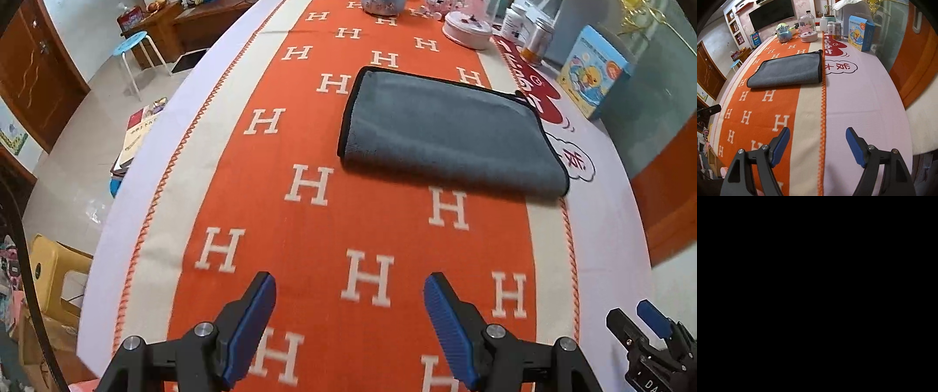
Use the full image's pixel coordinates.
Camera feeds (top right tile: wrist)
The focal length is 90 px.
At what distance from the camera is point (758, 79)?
0.937 feet

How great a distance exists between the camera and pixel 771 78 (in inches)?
11.00

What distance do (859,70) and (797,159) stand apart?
1.100ft

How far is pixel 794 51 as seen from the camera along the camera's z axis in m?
0.41

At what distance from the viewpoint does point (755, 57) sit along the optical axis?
475mm

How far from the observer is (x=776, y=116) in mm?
230

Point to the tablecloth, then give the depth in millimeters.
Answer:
[855,98], 237 millimeters

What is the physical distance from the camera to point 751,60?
1.536 feet

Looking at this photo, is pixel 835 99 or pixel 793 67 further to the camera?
pixel 793 67

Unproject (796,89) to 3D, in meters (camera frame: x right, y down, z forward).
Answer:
(-0.064, -0.043, 0.270)

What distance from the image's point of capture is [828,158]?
0.554 feet

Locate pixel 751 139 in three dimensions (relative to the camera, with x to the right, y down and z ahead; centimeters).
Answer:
(-19.0, 10.2, 20.0)

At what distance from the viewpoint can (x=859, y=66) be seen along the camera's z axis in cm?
30.7

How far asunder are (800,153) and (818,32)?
760 mm

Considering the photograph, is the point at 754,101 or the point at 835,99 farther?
the point at 754,101

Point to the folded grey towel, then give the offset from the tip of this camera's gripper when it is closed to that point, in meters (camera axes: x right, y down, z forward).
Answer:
(789, 71), offset (-0.103, -0.151, 0.171)

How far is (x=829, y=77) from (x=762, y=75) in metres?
0.26

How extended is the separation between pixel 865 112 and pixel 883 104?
0.230 feet

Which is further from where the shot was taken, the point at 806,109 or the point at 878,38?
the point at 878,38
